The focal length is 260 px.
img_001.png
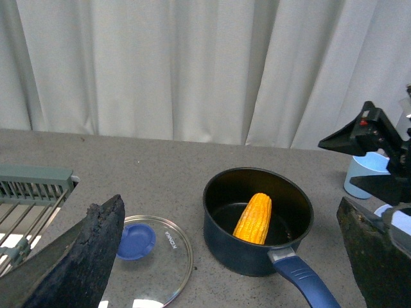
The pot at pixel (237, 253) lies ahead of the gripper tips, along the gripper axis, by 161 mm.
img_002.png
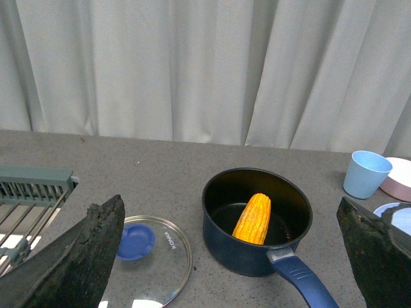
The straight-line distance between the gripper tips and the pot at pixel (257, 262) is 290 mm.
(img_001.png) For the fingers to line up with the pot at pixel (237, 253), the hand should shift 35 mm to the right.
